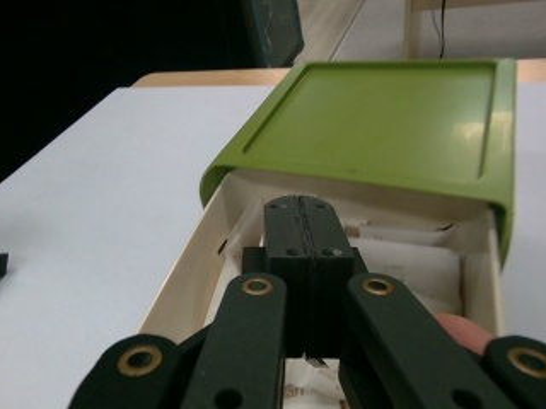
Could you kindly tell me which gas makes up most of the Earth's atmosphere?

Nitrogen.

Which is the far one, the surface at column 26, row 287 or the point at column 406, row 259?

The surface at column 26, row 287

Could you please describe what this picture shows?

A black robotic gripper reaches over an open cream drawer of a green-topped box on a white table, with some pale items and a pinkish object inside the drawer.

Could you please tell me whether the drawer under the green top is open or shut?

The drawer is open.

